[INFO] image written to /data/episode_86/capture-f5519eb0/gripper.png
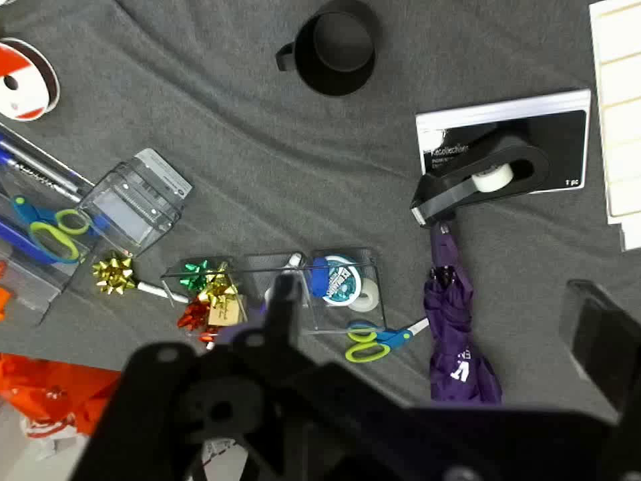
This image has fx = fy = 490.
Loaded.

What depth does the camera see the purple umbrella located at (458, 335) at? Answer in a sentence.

The purple umbrella located at (458, 335) appears at a camera distance of 0.751 meters.

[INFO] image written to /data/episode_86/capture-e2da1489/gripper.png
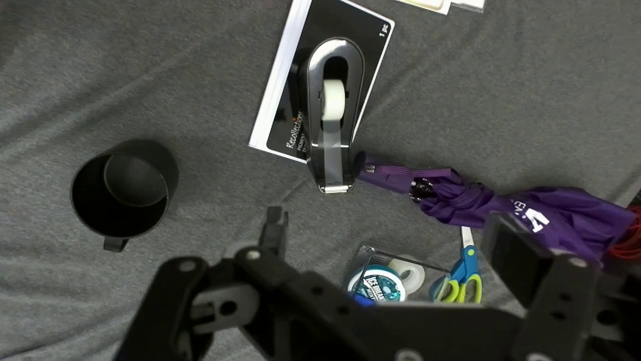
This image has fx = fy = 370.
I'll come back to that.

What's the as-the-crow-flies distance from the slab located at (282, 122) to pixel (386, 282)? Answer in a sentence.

Measured point to point, the slab located at (282, 122) and pixel (386, 282) are 0.264 meters apart.

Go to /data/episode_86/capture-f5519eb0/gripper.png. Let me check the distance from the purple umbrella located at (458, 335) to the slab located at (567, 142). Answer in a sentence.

A string stretched from the purple umbrella located at (458, 335) to the slab located at (567, 142) would measure 0.328 meters.

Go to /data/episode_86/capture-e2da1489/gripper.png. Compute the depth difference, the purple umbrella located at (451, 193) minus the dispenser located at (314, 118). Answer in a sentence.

Along the optical axis, the purple umbrella located at (451, 193) is offset behind the dispenser located at (314, 118) by 0.105 meters.

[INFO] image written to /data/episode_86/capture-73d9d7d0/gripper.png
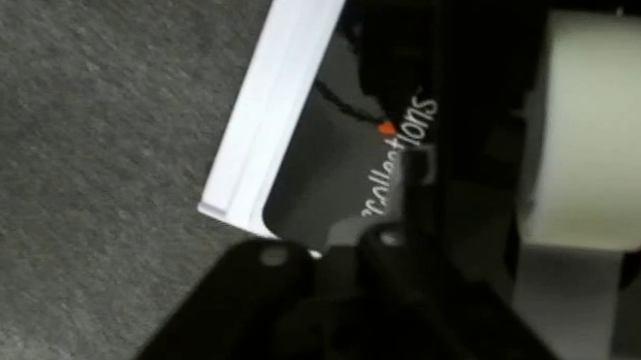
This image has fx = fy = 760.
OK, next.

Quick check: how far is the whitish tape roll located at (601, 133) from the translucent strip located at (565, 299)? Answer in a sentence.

The translucent strip located at (565, 299) lies at a distance from the whitish tape roll located at (601, 133) of about 0.041 meters.

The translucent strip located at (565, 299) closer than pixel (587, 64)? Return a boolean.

False

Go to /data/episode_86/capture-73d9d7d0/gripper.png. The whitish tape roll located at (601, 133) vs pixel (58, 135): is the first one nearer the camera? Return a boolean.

True

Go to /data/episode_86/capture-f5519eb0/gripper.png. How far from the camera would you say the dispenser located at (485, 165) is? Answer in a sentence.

The camera sees the dispenser located at (485, 165) at a depth of 0.545 meters.

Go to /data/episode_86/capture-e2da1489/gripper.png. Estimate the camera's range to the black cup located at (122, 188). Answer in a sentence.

The estimated depth of the black cup located at (122, 188) from the camera is 0.408 meters.

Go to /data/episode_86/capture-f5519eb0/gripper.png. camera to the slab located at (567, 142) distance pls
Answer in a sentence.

The image puts the slab located at (567, 142) at a depth of 0.576 meters.

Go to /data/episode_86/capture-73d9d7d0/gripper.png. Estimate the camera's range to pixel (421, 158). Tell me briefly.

Pixel (421, 158) appears at a camera distance of 0.154 meters.

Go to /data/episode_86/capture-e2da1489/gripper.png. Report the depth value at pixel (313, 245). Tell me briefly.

Pixel (313, 245) sits 0.514 meters from the camera.

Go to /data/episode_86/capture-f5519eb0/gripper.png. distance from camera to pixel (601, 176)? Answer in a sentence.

Relative to the camera, pixel (601, 176) sits at a depth of 0.606 meters.

